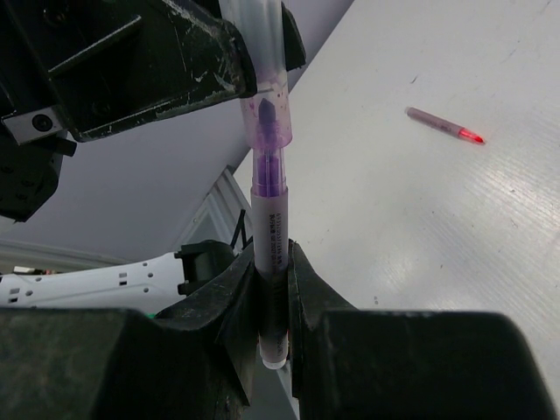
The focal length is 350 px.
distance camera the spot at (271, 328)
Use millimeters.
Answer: 123 mm
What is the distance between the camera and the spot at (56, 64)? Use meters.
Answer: 0.109 m
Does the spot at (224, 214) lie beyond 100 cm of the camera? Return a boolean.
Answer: false
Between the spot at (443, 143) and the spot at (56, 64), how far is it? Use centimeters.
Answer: 37.8 cm
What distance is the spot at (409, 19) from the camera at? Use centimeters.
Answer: 47.5 cm
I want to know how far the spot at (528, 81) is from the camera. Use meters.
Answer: 0.342 m
